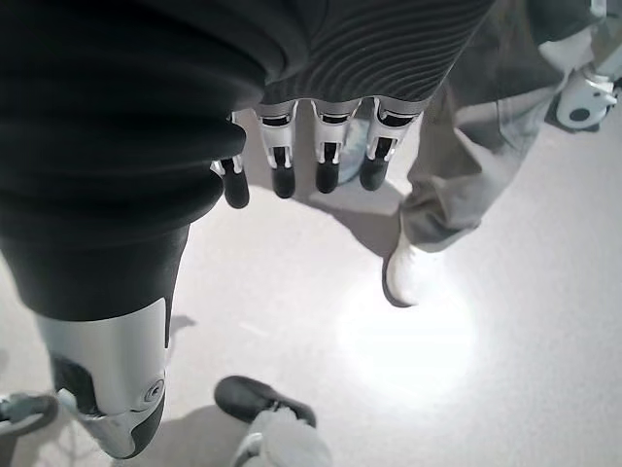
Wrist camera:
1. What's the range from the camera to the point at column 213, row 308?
57.0 cm
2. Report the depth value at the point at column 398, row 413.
51.0 cm
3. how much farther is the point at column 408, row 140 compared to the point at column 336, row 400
14.1 cm
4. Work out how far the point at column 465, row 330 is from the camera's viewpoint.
54.5 cm
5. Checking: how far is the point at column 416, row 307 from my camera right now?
55.8 cm
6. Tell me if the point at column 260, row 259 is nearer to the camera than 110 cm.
yep
